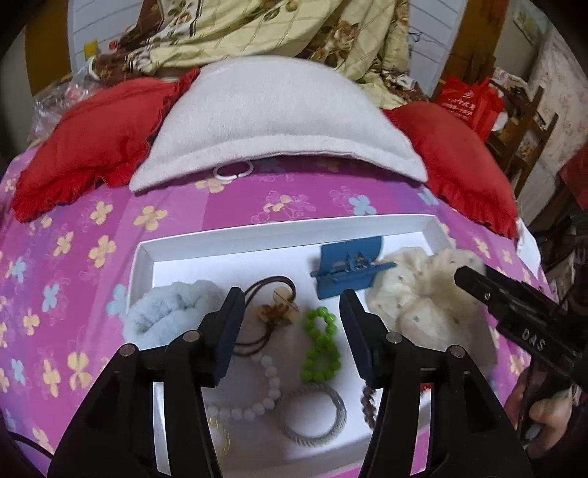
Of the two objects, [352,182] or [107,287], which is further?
[352,182]

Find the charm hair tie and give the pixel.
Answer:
[276,307]

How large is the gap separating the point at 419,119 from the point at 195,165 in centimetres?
43.8

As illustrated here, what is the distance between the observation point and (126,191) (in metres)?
0.25

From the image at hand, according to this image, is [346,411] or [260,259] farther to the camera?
[260,259]

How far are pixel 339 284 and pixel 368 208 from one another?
132mm

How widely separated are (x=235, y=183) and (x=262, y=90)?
0.13 m

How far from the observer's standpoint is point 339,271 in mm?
187

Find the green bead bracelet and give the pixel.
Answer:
[322, 344]

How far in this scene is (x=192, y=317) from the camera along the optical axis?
0.14 m

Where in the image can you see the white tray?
(257, 235)

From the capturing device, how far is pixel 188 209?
243mm

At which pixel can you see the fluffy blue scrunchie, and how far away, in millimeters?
(165, 313), 138 millimeters

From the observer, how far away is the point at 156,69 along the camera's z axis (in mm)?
405

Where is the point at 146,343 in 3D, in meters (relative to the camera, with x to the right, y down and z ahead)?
(-0.097, 0.069, 0.118)

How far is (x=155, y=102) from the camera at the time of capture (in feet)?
0.80

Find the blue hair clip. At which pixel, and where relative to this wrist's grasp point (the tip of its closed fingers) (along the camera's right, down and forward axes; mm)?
[347,274], offset (49, -6, 56)

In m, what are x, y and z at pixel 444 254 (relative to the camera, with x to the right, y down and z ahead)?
(0.149, 0.013, 0.184)

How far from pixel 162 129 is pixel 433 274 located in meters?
0.35

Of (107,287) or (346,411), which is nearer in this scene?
(346,411)

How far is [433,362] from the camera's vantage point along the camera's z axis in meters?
0.06

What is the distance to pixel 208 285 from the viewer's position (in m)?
0.16
